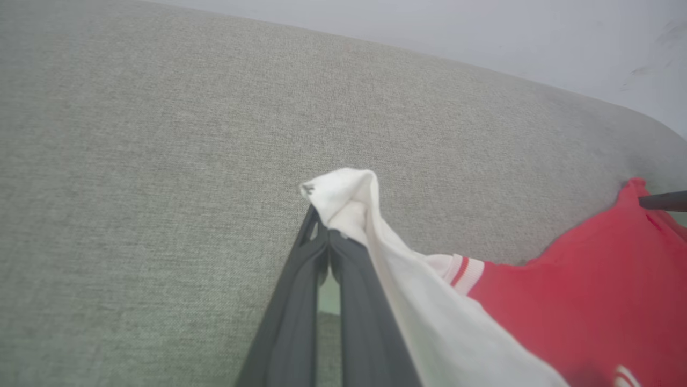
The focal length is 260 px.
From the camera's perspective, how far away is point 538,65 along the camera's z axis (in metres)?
0.55

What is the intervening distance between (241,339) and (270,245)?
0.149ft

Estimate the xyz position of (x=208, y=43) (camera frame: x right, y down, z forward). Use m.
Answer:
(-0.127, -0.133, 0.247)

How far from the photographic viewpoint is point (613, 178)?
0.25 metres

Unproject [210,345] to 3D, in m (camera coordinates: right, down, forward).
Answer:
(-0.058, 0.070, 0.113)

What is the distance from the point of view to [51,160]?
0.468ft

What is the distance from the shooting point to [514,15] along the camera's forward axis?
18.51 inches

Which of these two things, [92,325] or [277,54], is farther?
[277,54]

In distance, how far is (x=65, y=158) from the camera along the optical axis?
0.476 feet

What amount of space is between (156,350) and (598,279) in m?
0.27

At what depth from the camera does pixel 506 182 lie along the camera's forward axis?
21.1 cm

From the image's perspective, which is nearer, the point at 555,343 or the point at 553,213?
the point at 555,343

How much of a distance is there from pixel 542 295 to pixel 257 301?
0.17 metres

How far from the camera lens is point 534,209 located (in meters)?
0.20

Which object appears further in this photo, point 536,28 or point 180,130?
point 536,28

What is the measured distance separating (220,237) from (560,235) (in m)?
0.23

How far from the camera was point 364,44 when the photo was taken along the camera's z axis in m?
0.31

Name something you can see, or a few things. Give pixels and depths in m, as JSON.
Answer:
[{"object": "white sleeve", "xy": [349, 198], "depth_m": 0.095}]
